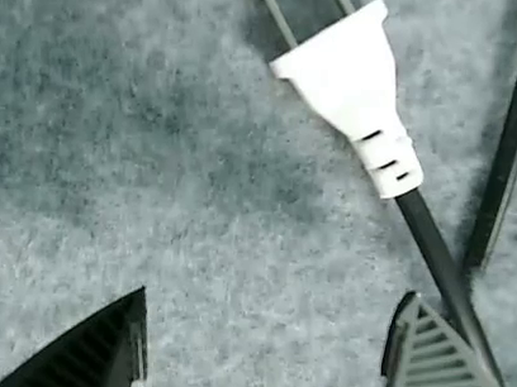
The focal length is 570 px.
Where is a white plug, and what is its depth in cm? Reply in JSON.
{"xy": [342, 71], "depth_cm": 11.4}
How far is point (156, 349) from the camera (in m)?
0.151
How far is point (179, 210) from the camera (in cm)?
13.7
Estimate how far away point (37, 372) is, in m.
0.099
